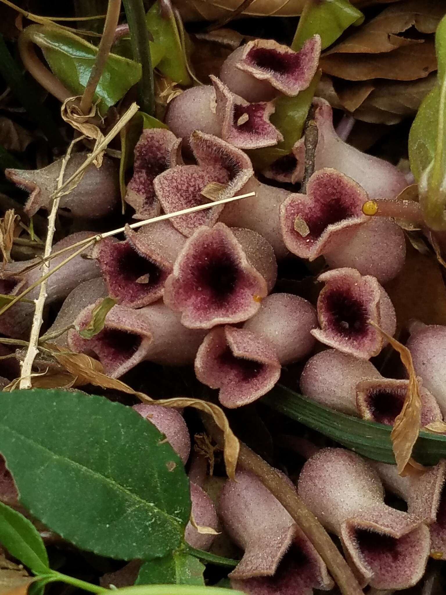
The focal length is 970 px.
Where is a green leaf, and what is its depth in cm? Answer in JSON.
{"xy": [81, 64], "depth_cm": 16.6}
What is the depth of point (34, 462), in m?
0.14
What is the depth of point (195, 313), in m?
0.15
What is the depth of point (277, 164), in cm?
17.0
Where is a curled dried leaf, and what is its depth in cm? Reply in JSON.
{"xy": [97, 378], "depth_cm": 14.9}
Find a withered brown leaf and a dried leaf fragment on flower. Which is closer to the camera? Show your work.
Withered brown leaf: at (384, 64), depth: about 17.8 cm
Dried leaf fragment on flower: at (407, 412), depth: about 14.0 cm
Comparison: 14.0 < 17.8
Answer: dried leaf fragment on flower
